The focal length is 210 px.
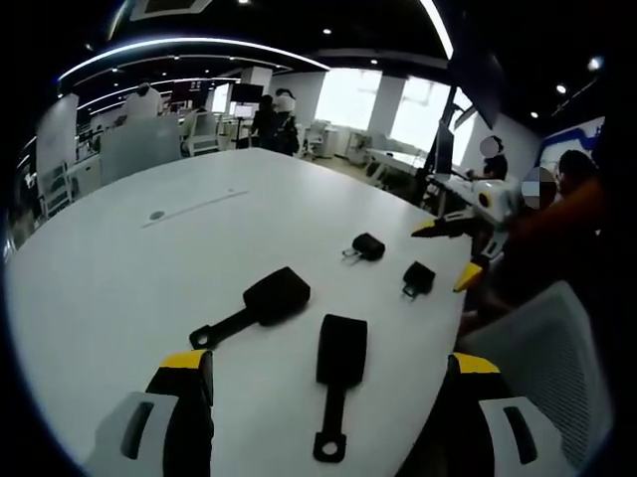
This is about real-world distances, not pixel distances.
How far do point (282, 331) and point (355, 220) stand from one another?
12.81 inches

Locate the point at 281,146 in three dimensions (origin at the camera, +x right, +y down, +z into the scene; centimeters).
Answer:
(-59.7, -134.3, 236.8)

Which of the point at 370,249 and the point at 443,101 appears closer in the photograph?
the point at 370,249

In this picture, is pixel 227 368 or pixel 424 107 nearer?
pixel 227 368

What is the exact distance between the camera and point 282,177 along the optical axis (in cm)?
62.8

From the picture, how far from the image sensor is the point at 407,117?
3481mm

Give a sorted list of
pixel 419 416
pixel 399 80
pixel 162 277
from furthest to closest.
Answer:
1. pixel 399 80
2. pixel 162 277
3. pixel 419 416

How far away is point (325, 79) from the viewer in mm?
4015

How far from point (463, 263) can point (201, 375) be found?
522mm

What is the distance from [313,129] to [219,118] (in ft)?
7.360

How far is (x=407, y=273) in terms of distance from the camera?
1.100 ft

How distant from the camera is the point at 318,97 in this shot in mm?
4303

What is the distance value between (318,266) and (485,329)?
278 mm

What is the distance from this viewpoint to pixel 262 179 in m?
0.593

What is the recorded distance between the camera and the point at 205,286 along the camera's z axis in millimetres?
248

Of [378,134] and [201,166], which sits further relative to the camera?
[378,134]

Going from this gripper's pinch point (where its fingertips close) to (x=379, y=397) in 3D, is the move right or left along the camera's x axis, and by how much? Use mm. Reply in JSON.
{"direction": "right", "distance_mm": 50}

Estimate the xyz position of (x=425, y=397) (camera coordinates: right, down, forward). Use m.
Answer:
(0.111, 0.166, 0.180)

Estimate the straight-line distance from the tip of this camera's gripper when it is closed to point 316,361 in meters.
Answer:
0.107

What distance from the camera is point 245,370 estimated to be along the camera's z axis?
0.179m

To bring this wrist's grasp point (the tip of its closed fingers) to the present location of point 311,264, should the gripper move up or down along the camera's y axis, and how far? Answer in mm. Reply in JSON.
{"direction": "up", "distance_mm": 40}

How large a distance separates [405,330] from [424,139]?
14.449 ft

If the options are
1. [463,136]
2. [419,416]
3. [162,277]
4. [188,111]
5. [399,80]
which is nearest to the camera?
[419,416]

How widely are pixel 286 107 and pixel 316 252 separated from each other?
9.081 feet

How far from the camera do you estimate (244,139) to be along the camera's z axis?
8.260ft

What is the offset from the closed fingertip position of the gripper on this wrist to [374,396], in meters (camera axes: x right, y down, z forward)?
(0.045, 0.091, 0.065)

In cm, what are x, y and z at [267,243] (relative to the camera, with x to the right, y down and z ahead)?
(-10.4, -1.5, 34.7)
